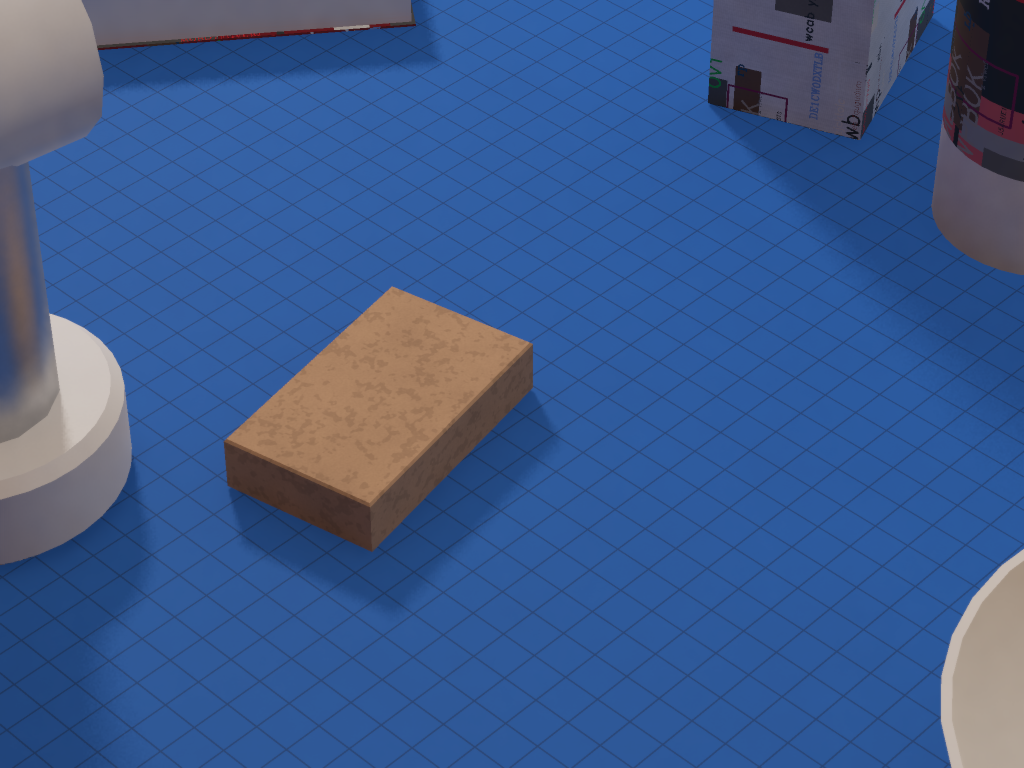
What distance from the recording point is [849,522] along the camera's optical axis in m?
0.884

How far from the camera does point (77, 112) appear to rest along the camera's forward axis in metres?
0.800

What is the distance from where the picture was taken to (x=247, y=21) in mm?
1094

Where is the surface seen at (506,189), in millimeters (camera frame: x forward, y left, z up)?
(1020, 2, 72)

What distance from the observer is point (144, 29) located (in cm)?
109.0

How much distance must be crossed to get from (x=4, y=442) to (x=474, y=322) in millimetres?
165

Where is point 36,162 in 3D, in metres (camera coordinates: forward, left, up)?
(1.033, 0.178, 0.083)

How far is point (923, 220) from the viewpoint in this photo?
39.62 inches

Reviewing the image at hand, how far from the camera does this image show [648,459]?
2.975ft

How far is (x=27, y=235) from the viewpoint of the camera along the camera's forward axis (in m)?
0.829

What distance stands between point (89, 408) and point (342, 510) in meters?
0.087

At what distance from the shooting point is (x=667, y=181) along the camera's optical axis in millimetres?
1024

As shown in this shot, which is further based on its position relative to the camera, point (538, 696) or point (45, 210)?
point (45, 210)

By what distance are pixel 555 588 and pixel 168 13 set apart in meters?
0.342

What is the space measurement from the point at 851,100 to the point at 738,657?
0.279m

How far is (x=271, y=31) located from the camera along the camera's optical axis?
1098mm

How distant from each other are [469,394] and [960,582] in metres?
0.169

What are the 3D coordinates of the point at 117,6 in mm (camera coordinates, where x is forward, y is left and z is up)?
(1081, 155, 148)

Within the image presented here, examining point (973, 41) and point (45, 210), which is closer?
point (973, 41)

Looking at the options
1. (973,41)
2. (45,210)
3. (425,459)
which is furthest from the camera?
(45,210)

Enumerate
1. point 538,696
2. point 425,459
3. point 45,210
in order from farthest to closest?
point 45,210 → point 425,459 → point 538,696

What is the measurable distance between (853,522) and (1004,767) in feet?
0.433

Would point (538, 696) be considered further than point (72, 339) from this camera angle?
No
